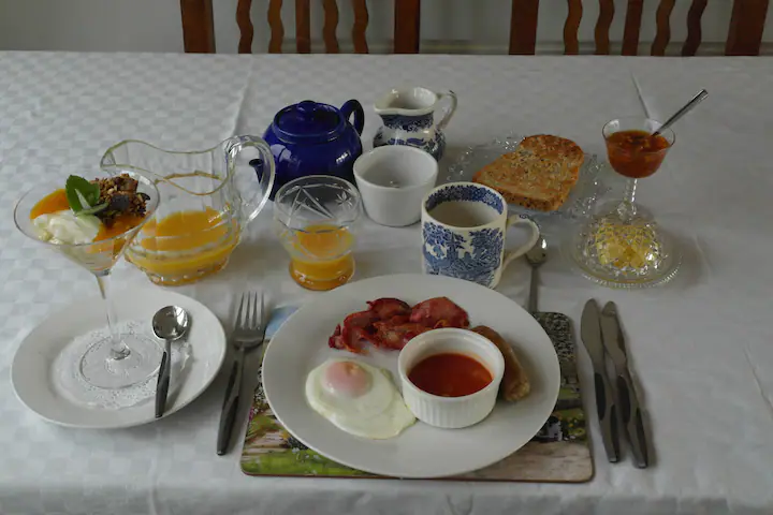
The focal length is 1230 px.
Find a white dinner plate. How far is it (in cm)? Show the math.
Pixel: (420, 436)
Edges: (263, 371), (557, 391)
Span in pixels = sqrt((557 - 263)**2 + (391 - 371)**2) = 295 px
Real span ~ 25.2 cm
Distance = focal length * real span / span in pixels = 1230 * 25.2 / 295 = 105.1 cm
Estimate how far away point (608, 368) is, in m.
1.093
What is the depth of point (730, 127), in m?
1.485
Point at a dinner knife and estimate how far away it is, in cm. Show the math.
Pixel: (625, 384)
Edges: (608, 303), (642, 468)
Span in pixels = sqrt((642 - 608)**2 + (468 - 303)**2) = 168 px
Real span ~ 14.6 cm
Distance = focal length * real span / span in pixels = 1230 * 14.6 / 168 = 106.9 cm
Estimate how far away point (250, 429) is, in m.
1.032
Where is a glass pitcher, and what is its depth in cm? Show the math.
Pixel: (194, 205)
Edges: (139, 267), (254, 138)
Span in pixels = sqrt((254 - 139)**2 + (267 - 138)**2) = 173 px
Real span ~ 17.5 cm
Distance = focal length * real span / span in pixels = 1230 * 17.5 / 173 = 124.4 cm
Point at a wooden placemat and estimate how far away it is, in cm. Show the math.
Pixel: (522, 465)
Edges: (242, 455), (583, 423)
Span in pixels = sqrt((583 - 242)**2 + (455 - 423)**2) = 342 px
Real span ~ 28.3 cm
Distance = focal length * real span / span in pixels = 1230 * 28.3 / 342 = 101.8 cm
